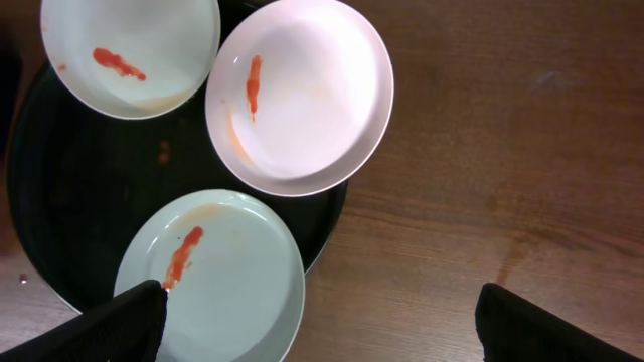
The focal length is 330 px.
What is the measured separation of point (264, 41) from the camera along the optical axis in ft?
1.08

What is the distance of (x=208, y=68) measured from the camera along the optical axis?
329 millimetres

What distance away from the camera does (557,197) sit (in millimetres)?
306

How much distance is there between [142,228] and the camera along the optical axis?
0.32m

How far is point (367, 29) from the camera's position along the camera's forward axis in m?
0.29

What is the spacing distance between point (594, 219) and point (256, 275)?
322mm

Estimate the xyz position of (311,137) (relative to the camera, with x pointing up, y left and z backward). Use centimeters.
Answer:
(4.2, 0.7, -32.1)

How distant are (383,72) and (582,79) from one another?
7.95 inches

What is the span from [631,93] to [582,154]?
0.07m

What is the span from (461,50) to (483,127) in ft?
0.27

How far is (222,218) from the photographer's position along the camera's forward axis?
0.33 meters

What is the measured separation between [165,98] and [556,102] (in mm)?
398

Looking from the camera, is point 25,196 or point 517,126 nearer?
point 517,126

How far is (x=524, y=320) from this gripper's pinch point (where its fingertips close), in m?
0.05

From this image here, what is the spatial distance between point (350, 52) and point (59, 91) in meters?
0.33

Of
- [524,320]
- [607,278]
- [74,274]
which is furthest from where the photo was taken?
[74,274]

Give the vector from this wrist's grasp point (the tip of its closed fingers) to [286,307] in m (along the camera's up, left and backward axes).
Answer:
(-0.082, 0.030, -0.205)

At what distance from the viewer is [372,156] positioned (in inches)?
12.94

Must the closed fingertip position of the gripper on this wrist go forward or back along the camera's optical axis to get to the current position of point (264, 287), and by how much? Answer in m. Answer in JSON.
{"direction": "forward", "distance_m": 0.216}

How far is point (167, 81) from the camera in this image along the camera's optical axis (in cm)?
34.9

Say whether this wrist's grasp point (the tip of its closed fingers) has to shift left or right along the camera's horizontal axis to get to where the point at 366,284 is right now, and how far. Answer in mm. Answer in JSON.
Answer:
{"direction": "right", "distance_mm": 47}

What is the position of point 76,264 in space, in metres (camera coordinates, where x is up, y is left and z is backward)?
(-0.091, 0.260, -0.347)

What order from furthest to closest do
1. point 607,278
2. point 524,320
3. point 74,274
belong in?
1. point 74,274
2. point 607,278
3. point 524,320

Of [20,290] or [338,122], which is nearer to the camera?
[338,122]

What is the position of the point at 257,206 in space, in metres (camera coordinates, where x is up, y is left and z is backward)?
(-0.025, 0.059, -0.313)

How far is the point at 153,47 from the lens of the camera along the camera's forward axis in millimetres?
350
